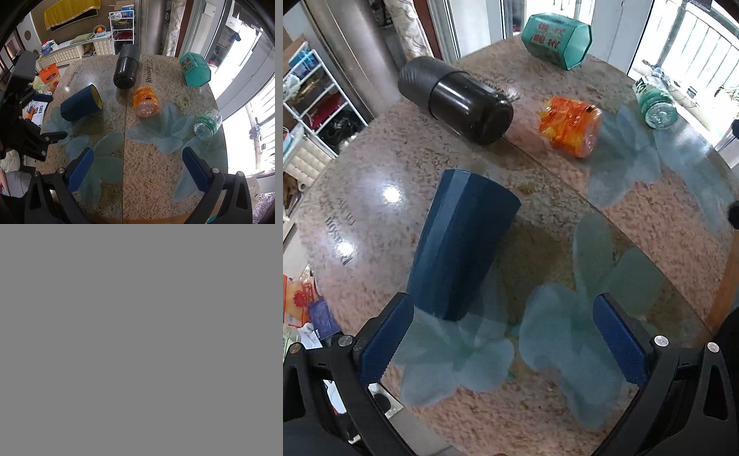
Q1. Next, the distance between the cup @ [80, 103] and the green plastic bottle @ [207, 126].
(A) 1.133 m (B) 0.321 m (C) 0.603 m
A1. B

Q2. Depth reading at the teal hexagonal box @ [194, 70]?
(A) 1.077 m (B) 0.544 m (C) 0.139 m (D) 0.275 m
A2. D

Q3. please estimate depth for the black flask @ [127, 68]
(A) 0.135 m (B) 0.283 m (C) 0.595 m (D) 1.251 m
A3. B

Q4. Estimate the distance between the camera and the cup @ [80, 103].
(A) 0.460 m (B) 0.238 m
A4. B

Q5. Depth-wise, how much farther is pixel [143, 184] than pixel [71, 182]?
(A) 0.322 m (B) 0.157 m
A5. B

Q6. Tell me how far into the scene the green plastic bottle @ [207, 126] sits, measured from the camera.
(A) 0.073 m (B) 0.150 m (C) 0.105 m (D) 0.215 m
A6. D

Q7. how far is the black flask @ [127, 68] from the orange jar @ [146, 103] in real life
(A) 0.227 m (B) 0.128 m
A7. B

